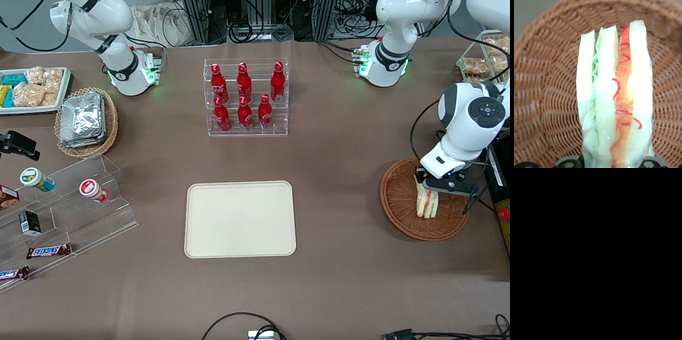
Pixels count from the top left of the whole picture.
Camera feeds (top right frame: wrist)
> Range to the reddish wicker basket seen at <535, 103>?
0.334 m
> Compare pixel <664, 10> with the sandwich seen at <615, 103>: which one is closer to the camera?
the sandwich seen at <615, 103>
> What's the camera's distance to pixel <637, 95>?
0.145 m
